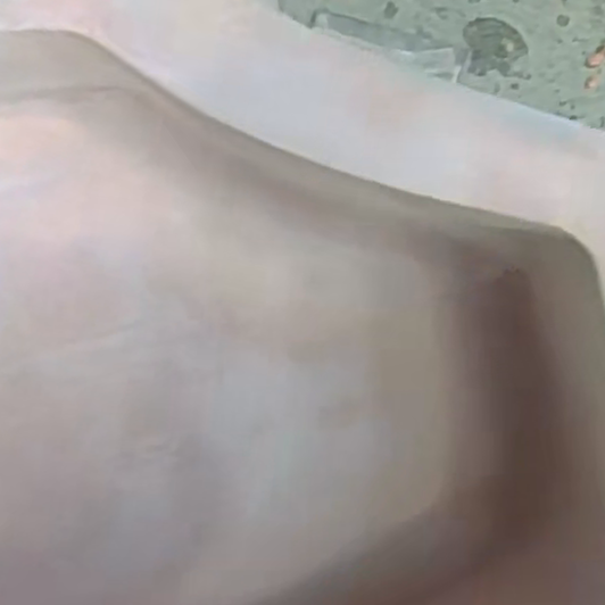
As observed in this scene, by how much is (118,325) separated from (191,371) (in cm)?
3.1

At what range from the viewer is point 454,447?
0.934ft

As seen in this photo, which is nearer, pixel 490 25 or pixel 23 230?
pixel 23 230

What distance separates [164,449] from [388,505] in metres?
0.083

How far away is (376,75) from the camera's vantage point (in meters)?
0.209

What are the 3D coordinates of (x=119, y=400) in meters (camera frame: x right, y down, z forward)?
(-0.066, 0.035, 0.296)

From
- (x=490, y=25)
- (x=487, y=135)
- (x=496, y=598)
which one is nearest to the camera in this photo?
(x=487, y=135)

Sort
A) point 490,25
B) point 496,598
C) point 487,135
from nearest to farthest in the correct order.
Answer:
1. point 487,135
2. point 496,598
3. point 490,25

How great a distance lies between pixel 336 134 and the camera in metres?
0.210

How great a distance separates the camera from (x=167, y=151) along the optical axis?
0.952 feet

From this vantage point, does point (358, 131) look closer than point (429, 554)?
Yes

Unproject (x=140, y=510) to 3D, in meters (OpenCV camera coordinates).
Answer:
(-0.059, 0.075, 0.299)

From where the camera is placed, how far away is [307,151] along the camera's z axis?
212 mm

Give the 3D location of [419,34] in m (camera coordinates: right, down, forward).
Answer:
(0.086, -0.198, 0.598)

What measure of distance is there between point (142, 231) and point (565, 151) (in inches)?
6.00

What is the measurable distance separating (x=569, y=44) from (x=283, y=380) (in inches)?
16.46

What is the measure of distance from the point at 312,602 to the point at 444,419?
0.081 meters

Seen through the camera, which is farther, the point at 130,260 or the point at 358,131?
the point at 130,260

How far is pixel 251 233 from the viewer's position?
288 mm

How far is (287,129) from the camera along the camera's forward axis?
8.37 inches

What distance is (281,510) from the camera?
0.295 meters

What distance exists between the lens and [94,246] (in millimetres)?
296

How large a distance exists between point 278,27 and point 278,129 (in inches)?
1.03
